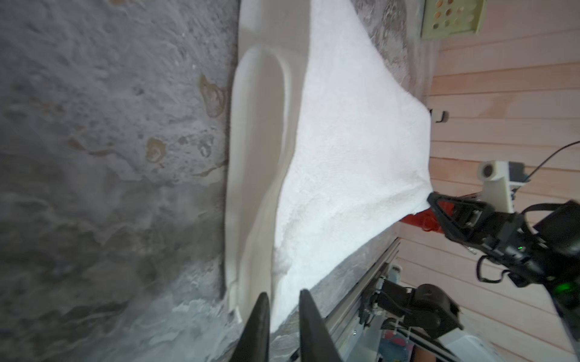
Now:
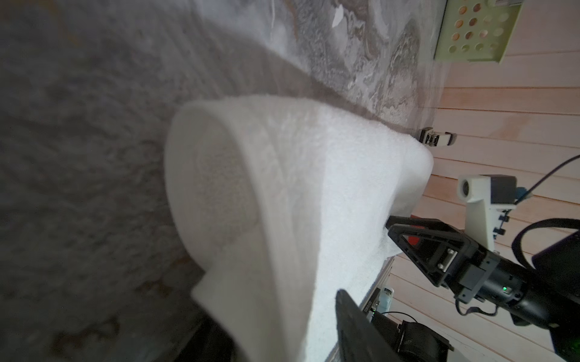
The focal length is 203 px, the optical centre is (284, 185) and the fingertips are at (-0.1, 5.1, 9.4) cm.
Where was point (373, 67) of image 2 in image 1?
[370, 12]
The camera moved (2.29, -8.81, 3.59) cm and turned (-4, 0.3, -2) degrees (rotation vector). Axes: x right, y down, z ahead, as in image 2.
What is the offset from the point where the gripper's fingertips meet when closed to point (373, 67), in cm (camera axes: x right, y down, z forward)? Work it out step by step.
In image 1: (370, 12)
Lens distortion: small, but non-square pixels can throw off triangulation
Depth by eye ≈ 15.5 cm
Right of the camera ≈ 6.9 cm
Down from the camera ≈ -8.5 cm
Offset = (right, down, depth) − fingertips = (6.9, -8.5, 15.5) − (-0.1, 5.1, 9.4) = (7.0, -13.6, 6.1) cm
Would closing now pinch that exact spot? no
